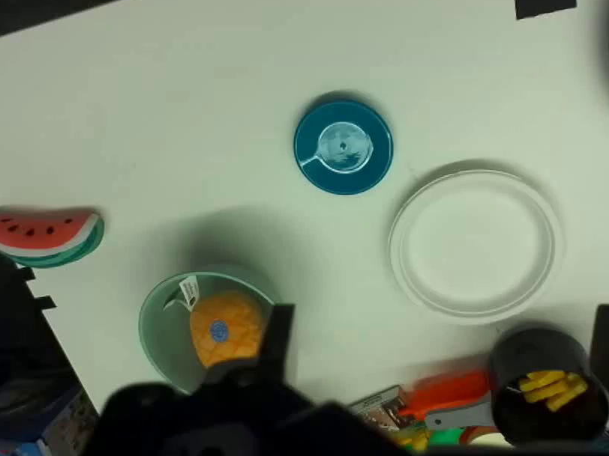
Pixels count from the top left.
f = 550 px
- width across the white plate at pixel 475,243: 0.17 m
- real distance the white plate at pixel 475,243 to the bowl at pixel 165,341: 0.35 m
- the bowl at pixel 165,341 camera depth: 0.60 m
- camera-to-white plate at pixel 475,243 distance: 0.58 m
